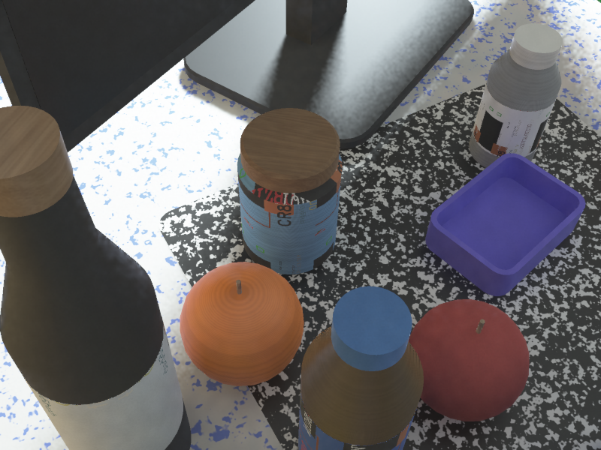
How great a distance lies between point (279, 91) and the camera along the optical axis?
554mm

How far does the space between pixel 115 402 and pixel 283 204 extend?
153 mm

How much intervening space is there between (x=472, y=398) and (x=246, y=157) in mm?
173

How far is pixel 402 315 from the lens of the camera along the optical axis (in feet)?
0.901

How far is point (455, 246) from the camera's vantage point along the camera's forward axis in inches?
17.79

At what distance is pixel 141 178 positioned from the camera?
510mm

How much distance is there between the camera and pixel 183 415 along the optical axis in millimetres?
364

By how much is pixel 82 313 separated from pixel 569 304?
12.43 inches

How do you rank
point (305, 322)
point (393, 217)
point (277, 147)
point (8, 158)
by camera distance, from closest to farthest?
point (8, 158), point (277, 147), point (305, 322), point (393, 217)

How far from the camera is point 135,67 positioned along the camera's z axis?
1.301 ft

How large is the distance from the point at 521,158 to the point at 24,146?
369mm

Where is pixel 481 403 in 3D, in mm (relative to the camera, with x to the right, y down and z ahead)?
(92, 90, 365)

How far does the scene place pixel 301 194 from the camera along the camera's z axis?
400mm

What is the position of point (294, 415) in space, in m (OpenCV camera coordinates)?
(-0.003, 0.106, 0.403)

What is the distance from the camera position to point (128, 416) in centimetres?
30.3

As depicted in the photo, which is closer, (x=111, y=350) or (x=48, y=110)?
(x=111, y=350)

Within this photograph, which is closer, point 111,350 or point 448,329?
point 111,350
